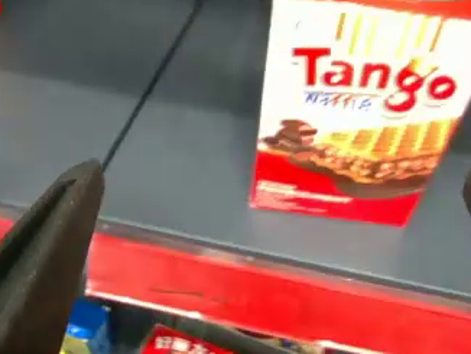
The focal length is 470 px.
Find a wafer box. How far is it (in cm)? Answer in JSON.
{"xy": [386, 41], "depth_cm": 21.5}
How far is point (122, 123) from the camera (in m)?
0.353
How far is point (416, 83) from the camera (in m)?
0.228
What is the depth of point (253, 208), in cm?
31.0
